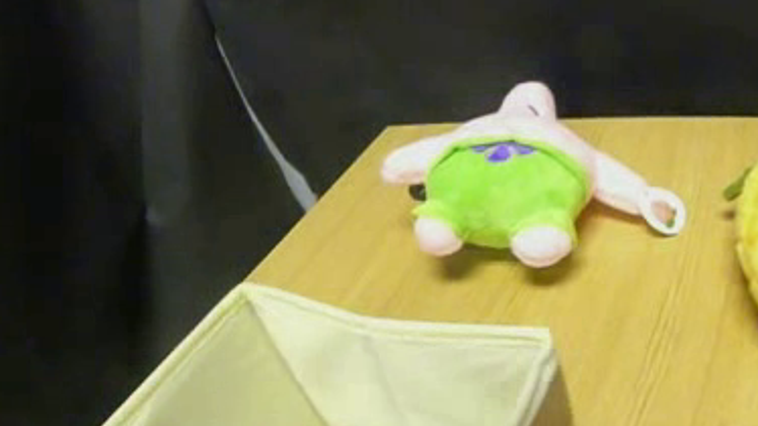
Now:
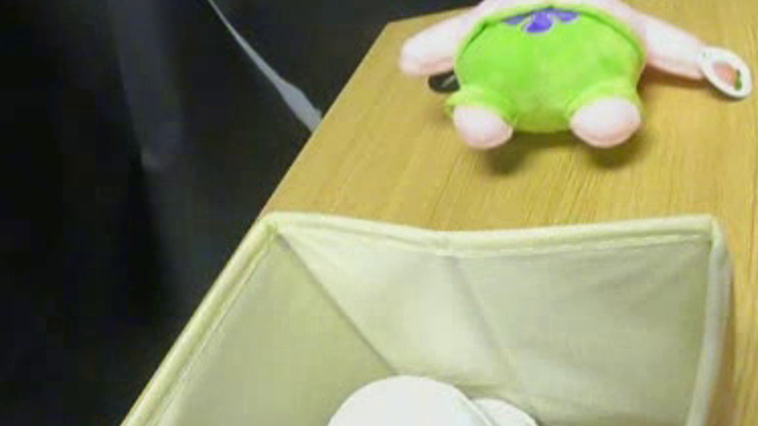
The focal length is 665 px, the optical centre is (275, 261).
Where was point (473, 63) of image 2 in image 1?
[439, 181]
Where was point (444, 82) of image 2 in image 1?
[418, 192]
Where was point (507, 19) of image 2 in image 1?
[475, 146]
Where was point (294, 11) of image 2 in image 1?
[308, 99]
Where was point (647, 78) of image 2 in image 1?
[590, 209]
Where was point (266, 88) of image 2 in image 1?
[271, 167]
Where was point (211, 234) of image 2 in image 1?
[196, 292]
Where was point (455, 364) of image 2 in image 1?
[369, 422]
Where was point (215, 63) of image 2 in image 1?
[230, 134]
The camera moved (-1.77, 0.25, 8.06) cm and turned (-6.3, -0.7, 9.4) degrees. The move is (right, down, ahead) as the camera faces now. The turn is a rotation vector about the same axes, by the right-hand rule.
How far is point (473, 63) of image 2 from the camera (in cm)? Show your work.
Same point in image 1: (439, 181)
Lens distortion: too large to triangulate
Depth: about 42.3 cm
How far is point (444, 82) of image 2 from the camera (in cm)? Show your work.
Same point in image 1: (418, 192)
Lens distortion: too large to triangulate
Depth: about 52.0 cm
